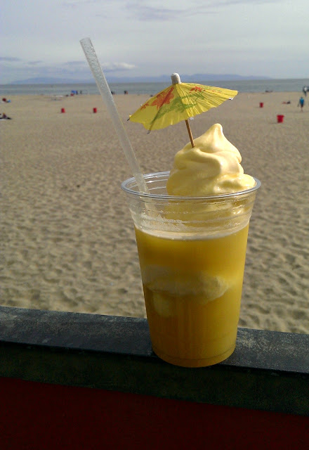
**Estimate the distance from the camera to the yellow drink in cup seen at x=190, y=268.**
0.407 m.

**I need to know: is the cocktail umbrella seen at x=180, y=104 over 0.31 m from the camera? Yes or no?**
Yes.

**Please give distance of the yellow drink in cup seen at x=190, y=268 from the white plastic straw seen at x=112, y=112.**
0.121 m.

